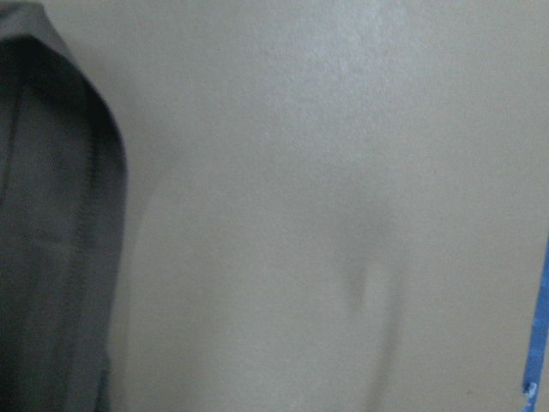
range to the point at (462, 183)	0.213 m
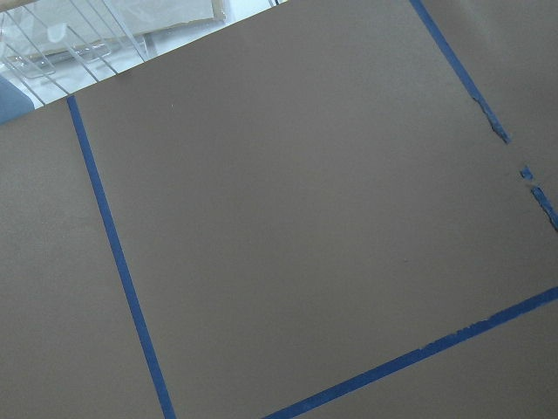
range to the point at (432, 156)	0.412 m
